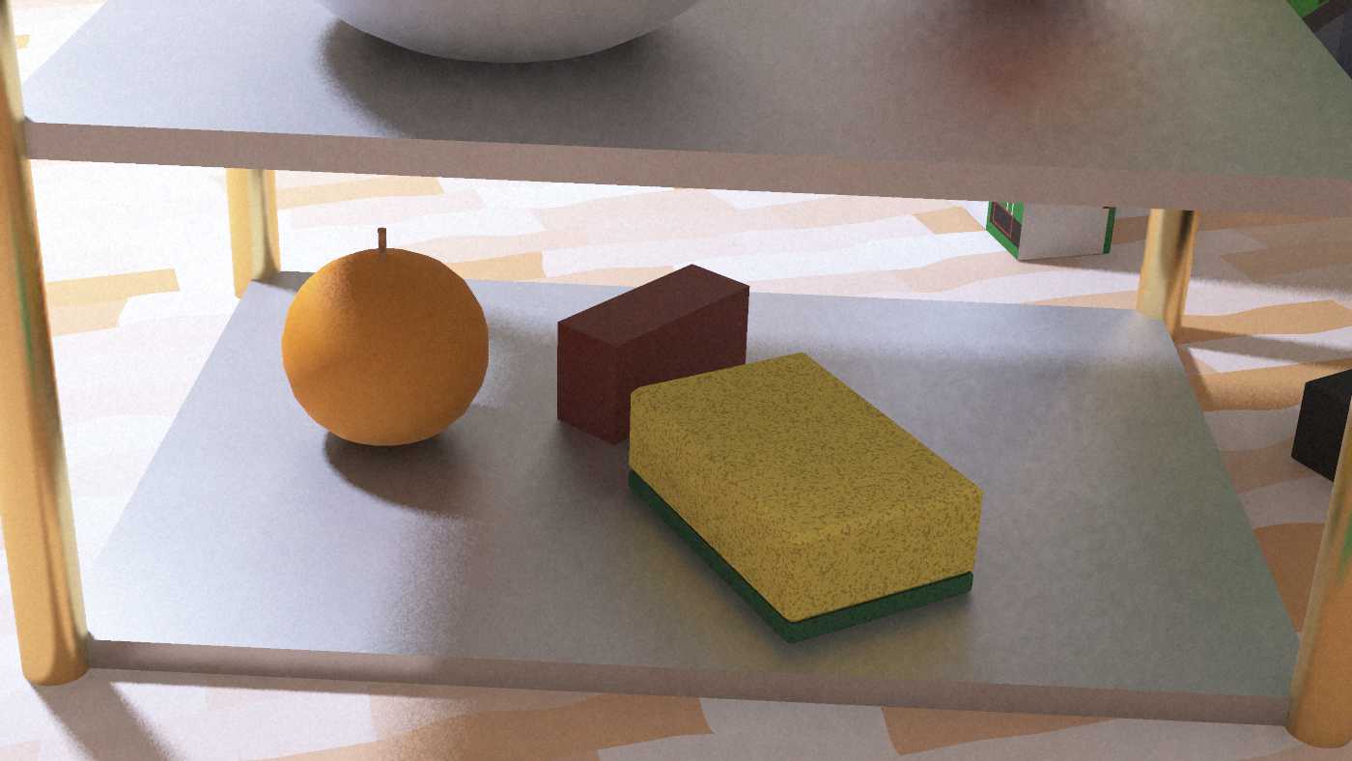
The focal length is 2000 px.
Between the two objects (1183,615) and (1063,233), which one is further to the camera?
(1063,233)

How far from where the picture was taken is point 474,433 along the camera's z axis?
62.8cm

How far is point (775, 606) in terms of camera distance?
53.0cm

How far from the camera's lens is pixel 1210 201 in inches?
17.90

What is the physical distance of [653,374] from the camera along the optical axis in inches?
24.68

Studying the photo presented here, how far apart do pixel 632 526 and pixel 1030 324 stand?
0.663 feet

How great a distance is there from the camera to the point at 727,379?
23.34 inches

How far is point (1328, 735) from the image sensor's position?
0.51 metres

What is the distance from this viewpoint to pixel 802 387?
58.9cm

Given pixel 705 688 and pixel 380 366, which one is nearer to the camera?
pixel 705 688

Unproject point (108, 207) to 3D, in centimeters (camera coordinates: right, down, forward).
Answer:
(-22.9, -7.0, 80.5)

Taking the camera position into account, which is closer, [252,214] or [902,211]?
[252,214]

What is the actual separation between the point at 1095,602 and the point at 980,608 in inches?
1.30

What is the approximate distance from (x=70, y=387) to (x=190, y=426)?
6.5 centimetres

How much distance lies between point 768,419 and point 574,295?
0.557 feet

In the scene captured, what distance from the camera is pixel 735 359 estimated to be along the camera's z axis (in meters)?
0.66

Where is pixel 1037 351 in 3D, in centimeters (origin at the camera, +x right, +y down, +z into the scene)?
(12.6, -1.0, 69.4)

